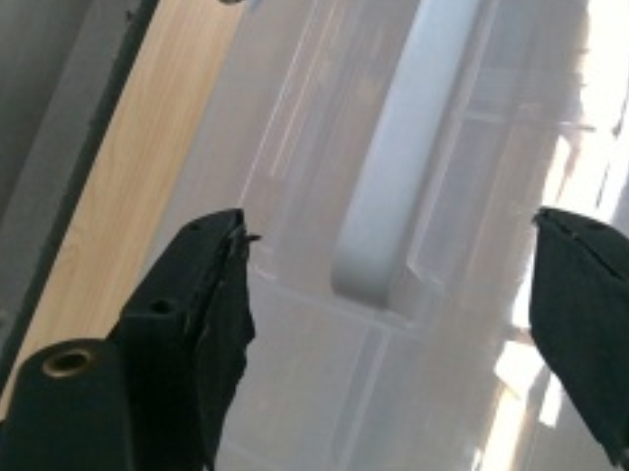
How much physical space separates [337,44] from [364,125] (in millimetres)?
71

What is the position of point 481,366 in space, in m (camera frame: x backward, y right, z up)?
(-0.309, 0.088, -0.069)

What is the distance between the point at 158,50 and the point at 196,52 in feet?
0.145

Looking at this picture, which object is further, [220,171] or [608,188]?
[220,171]

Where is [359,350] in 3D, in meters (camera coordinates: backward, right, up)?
(-0.345, 0.026, -0.067)

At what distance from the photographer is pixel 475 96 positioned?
349 mm

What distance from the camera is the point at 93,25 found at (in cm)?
156.4

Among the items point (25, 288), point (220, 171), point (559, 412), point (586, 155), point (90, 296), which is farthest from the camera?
point (25, 288)

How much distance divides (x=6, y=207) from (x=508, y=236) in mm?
1513

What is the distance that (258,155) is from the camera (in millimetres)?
418

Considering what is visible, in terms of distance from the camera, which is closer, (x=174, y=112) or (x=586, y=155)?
(x=586, y=155)

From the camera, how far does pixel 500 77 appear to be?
344mm

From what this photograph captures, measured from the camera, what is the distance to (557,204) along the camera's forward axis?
0.310m

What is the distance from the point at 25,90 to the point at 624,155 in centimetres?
168.4

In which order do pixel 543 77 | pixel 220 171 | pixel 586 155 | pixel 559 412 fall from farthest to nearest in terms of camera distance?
pixel 220 171 > pixel 543 77 > pixel 586 155 > pixel 559 412

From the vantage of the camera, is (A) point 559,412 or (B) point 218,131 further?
(B) point 218,131

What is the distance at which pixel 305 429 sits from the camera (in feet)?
1.148

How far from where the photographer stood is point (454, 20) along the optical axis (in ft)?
0.374

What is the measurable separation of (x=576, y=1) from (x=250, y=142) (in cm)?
22.9

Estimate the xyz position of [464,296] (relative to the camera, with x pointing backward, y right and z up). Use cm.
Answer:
(-32.3, 8.3, -3.3)

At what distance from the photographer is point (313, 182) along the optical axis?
0.391 m

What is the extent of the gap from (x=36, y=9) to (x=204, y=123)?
157.0 centimetres

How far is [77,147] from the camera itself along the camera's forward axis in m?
1.462
